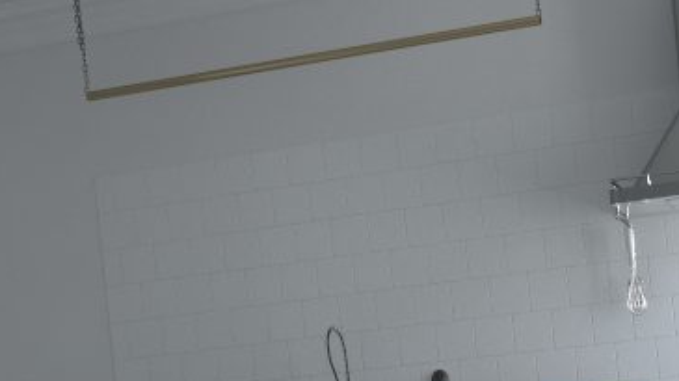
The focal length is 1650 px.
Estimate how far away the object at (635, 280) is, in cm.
665.3
